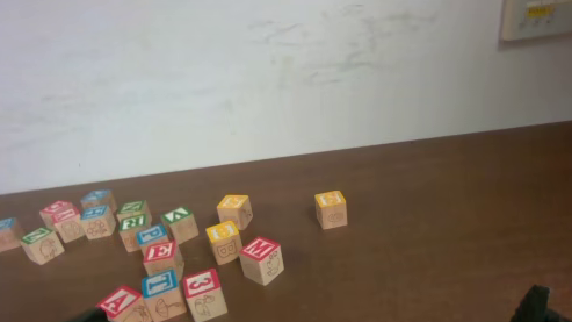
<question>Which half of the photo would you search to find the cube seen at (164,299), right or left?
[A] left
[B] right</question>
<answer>A</answer>
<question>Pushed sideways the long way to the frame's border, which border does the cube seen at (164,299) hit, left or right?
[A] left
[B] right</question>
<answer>B</answer>
